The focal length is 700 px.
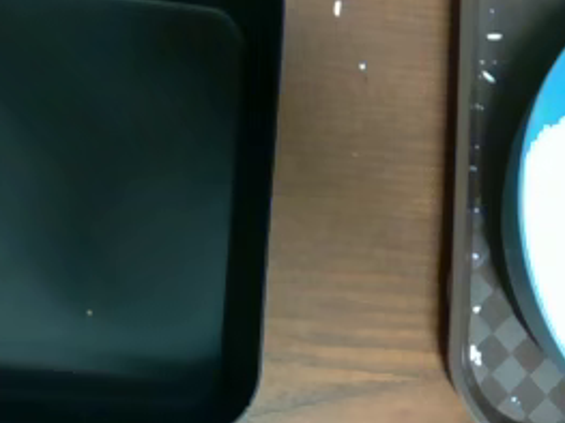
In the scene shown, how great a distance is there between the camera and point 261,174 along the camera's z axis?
0.280 metres

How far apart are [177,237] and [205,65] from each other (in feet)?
0.239

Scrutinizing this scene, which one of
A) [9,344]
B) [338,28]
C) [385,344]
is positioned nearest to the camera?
[9,344]

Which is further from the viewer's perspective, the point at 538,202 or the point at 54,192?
the point at 538,202

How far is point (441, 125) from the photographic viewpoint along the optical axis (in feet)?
1.034

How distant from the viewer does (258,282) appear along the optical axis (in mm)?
263

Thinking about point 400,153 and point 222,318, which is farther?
point 400,153

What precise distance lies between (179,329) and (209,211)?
0.049m

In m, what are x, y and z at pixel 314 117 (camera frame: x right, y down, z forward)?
(0.013, -0.040, 0.305)

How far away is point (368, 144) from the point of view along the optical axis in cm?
30.7

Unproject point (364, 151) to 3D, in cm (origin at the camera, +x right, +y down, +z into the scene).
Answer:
(3.5, -2.5, 30.6)

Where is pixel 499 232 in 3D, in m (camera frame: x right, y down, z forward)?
(0.094, 0.010, 0.307)

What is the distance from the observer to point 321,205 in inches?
11.72

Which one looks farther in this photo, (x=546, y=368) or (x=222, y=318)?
(x=546, y=368)

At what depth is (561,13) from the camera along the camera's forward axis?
0.334 meters

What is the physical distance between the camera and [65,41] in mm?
285

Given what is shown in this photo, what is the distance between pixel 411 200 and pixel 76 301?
147 mm

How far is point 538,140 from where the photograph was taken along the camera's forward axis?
1.032 feet

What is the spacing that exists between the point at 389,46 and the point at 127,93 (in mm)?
116

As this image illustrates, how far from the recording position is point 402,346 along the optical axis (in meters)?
0.294

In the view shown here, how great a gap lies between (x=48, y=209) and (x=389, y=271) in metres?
0.142

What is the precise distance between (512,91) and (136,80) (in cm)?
16.5

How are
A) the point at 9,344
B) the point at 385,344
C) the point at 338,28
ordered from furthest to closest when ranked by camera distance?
the point at 338,28 → the point at 385,344 → the point at 9,344
